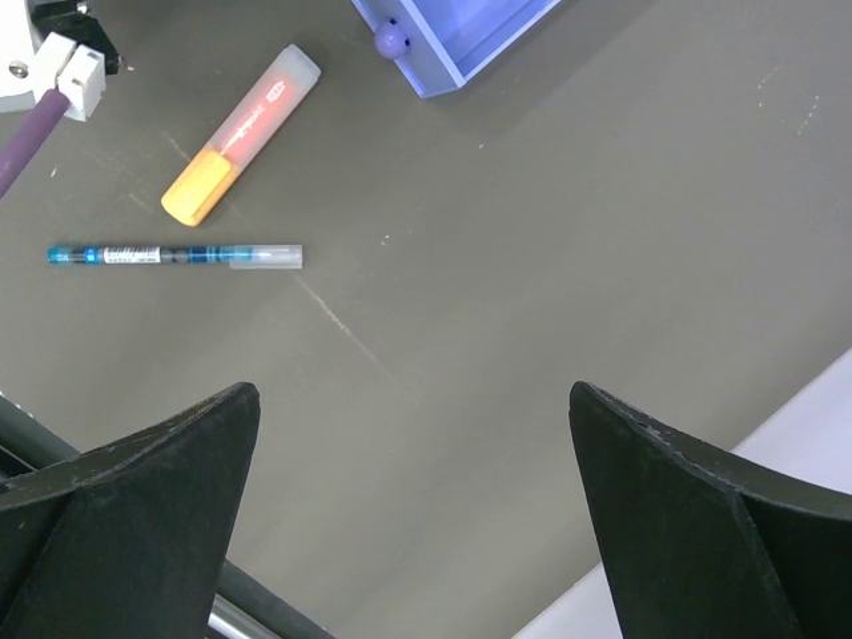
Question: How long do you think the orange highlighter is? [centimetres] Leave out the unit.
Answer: 11.7

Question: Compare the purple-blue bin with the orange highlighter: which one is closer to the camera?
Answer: purple-blue bin

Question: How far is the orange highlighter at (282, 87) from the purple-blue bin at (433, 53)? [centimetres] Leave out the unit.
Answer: 9.2

